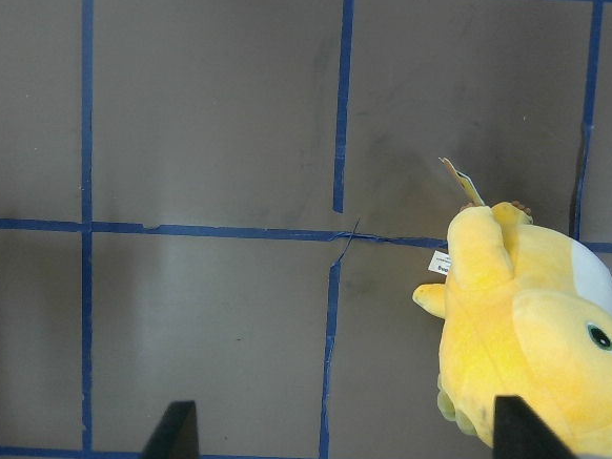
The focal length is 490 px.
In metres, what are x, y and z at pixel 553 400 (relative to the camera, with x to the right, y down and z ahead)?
(0.143, 0.099, 0.281)

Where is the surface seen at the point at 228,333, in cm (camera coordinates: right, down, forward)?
(-7.7, 10.4, 48.5)

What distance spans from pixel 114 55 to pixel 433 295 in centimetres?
37.4

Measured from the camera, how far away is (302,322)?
1.589 feet

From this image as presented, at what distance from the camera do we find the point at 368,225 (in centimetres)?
47.6

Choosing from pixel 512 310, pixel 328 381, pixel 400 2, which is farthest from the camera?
pixel 328 381

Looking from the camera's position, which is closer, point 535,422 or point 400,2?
point 535,422

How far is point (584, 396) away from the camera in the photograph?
27.5 cm

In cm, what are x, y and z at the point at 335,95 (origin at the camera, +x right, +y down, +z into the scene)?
(2.8, -12.8, 46.4)

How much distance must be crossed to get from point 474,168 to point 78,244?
15.43 inches

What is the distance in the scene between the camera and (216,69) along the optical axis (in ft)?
1.514

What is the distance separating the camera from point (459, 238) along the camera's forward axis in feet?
1.189

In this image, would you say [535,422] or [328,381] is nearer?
[535,422]

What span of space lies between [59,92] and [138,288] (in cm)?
20.1

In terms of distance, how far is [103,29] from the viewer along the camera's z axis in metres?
0.457

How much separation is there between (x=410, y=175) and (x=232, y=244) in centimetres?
18.5

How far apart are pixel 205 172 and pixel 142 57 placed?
0.401 ft

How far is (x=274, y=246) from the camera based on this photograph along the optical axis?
47.7cm

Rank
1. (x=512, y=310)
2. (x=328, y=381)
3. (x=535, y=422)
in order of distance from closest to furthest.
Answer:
(x=535, y=422), (x=512, y=310), (x=328, y=381)

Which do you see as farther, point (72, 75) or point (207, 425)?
point (207, 425)

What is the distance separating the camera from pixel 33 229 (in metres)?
0.475

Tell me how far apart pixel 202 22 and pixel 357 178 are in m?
0.205

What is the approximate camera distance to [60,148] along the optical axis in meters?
0.467
